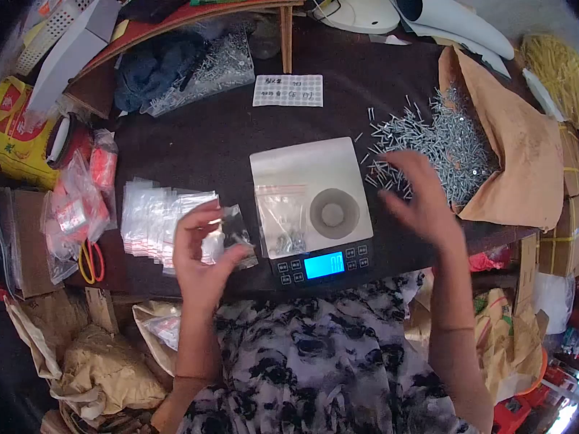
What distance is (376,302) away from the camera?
389 mm

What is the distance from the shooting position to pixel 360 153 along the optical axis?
1.158 ft

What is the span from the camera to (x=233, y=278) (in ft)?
1.367

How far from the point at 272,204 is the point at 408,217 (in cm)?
18.1

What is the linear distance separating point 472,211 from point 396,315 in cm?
24.4

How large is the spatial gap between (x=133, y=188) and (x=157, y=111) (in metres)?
0.161

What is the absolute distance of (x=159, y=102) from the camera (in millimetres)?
351

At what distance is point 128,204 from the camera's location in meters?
0.350

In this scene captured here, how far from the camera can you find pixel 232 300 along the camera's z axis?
1.369 feet

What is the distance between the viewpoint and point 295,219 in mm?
312

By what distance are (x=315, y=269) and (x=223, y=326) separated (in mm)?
249

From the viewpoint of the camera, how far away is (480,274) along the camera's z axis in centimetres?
64.9

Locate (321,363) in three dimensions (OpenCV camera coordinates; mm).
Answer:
(39, 185, 236)

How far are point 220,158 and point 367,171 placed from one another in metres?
0.250

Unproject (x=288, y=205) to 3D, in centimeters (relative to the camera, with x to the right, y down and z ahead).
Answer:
(-0.1, -1.6, 30.9)

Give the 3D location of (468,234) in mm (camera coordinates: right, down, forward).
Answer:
(349, 34, 329)

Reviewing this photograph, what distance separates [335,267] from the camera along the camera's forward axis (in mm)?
337
